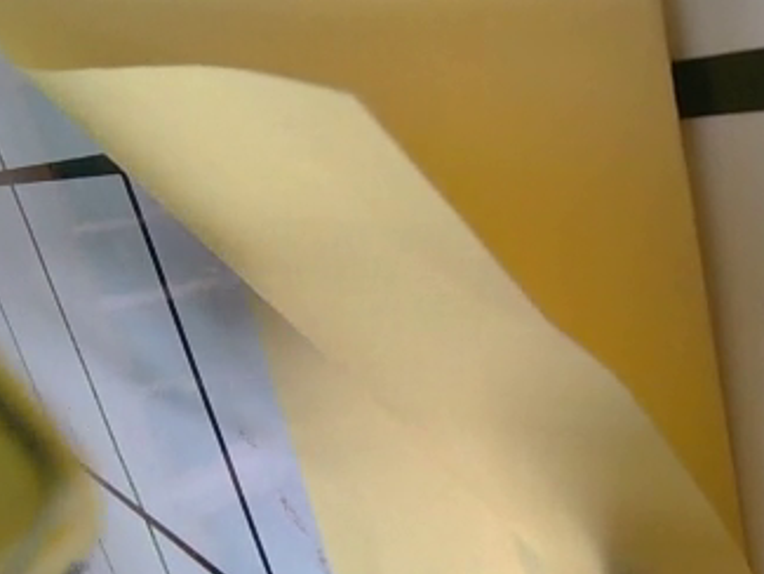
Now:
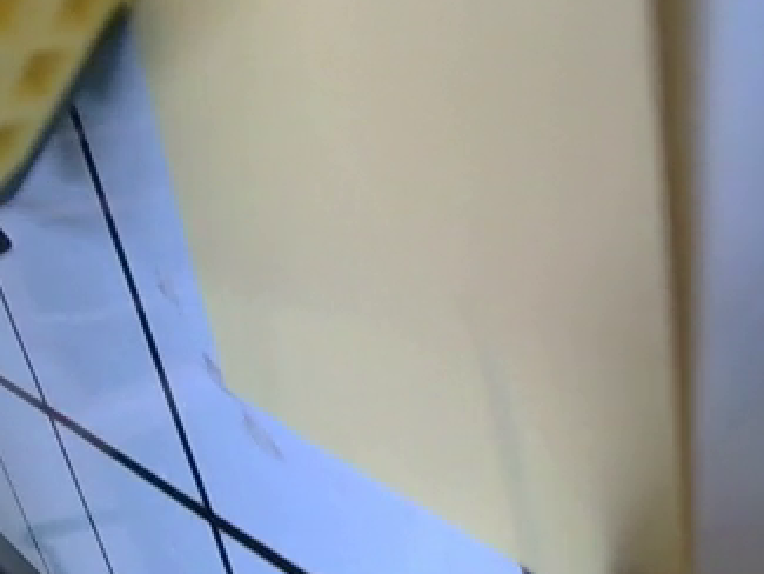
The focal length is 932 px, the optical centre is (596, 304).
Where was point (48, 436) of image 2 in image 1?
[143, 533]
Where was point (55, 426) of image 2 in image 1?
[150, 528]
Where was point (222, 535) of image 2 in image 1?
out of view
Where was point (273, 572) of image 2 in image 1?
out of view
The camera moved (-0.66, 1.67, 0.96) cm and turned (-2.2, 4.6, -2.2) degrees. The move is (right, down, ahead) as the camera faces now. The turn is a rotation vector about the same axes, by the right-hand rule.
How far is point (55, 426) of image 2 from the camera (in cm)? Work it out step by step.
Match in image 1: (150, 528)
Lens distortion: small
Corrected for the turn = (150, 528) rotated by (2.2, -4.6, 2.2) degrees = (50, 480)
Parallax in y = 480 − 426 = 54 px
Pixels from centre = 480 − 304 = 176 px
Depth = (focal length × move down − pixels from centre × move ahead) / parallax = (932 × 1.67 − 176 × 0.96) / 54 = (1556.44 − 168.96) / 54 = 1387.48 / 54 = 25.7 cm
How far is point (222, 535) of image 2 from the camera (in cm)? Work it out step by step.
Match in image 1: out of view, so can't triangulate
Depth ≈ 17.9 cm
